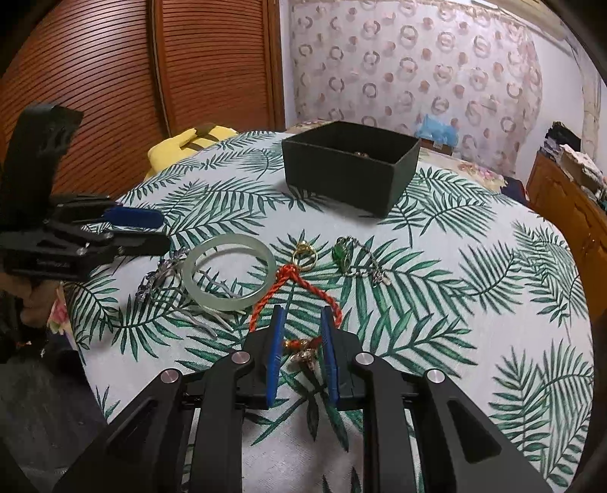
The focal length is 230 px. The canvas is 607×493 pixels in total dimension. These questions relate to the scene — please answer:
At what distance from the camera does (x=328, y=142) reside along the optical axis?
301mm

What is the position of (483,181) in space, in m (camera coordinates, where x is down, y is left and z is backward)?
(-0.388, -0.945, -0.903)

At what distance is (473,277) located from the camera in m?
0.160

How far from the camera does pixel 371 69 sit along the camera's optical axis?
1.474m

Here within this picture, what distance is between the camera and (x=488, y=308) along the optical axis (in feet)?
0.450

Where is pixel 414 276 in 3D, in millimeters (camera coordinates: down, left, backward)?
(16, -87, -166)

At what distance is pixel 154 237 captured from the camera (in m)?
0.142

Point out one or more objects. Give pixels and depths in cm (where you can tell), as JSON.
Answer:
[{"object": "pale green translucent bangle", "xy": [228, 271]}, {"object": "silver chain", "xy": [343, 253]}, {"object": "table", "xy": [474, 303], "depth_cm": 14.3}, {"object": "braided red cord bracelet", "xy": [299, 283]}, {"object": "gold ring", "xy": [304, 255]}]

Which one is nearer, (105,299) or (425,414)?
(425,414)

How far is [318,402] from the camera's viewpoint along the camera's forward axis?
0.109 meters

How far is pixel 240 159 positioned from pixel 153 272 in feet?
0.834

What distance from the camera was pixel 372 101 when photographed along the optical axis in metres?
1.681

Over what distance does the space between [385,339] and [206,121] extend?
1123 millimetres

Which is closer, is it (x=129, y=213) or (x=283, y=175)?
(x=129, y=213)

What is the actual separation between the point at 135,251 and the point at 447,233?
0.268m

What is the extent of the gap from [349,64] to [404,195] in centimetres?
208.2

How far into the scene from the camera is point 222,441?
0.042 m

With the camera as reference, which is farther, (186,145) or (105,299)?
(186,145)
